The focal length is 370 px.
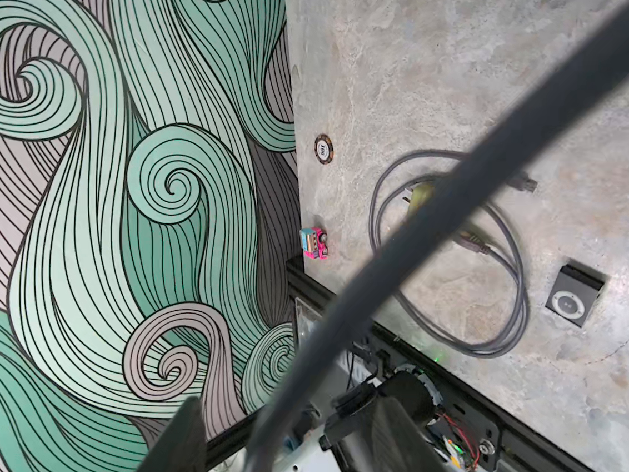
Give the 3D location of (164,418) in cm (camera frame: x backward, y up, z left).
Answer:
(-62.7, -28.1, 25.1)

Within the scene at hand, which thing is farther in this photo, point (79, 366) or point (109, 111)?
point (79, 366)

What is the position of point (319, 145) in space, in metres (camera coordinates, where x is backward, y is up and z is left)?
(-0.526, 0.121, -0.006)

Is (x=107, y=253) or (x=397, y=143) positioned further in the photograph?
(x=107, y=253)

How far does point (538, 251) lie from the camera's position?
1.110 ft

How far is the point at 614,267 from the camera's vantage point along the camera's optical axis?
0.300 m

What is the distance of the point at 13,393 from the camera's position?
471mm

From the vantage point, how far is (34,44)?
37.9 centimetres

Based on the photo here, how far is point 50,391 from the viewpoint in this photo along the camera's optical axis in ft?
1.640

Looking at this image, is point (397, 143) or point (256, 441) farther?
point (397, 143)

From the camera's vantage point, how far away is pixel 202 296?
60.6 centimetres

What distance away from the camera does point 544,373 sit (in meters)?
0.370

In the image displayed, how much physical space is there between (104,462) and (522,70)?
0.724 metres

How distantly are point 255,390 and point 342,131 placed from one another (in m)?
0.507

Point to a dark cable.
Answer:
[492,153]

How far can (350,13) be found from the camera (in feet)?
1.375

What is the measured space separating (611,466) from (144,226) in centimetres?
54.9

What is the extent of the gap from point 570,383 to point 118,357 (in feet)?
1.798
